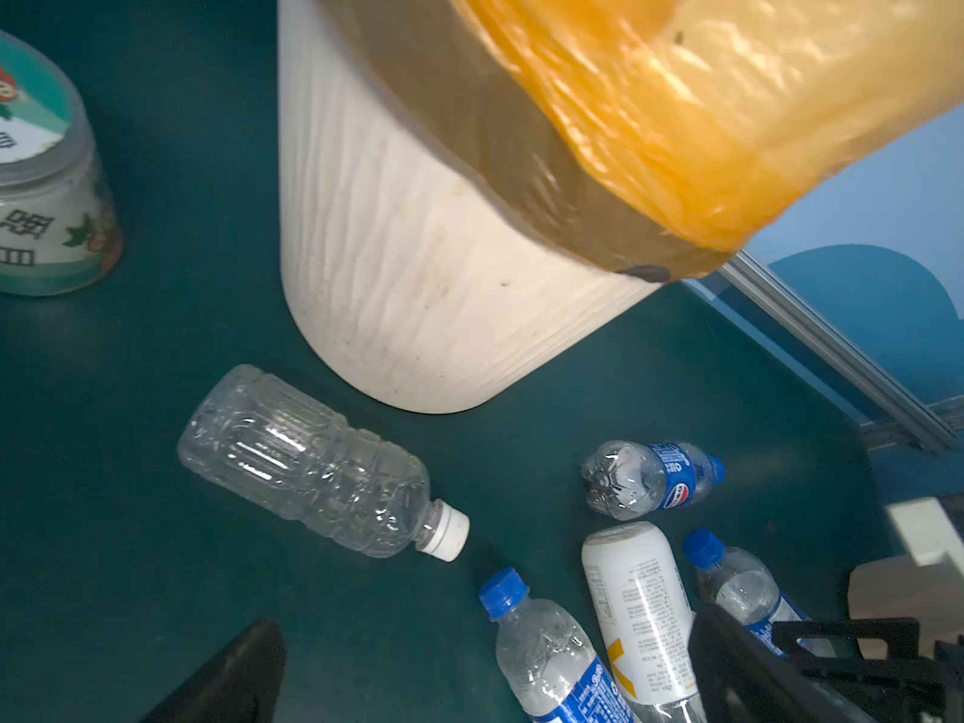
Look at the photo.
From the camera's view, which side of the gripper is the green-white lid on, right or left?
[A] right
[B] left
[B]
If the white cap at (449, 535) were pushed toward the right edge of the photo, would it get horizontally farther from the green-white lid?
[A] no
[B] yes
[B]
Which of the white cap at (449, 535) or the green-white lid survives longer if the picture is cropped downward from its top?
[A] the green-white lid
[B] the white cap
[B]
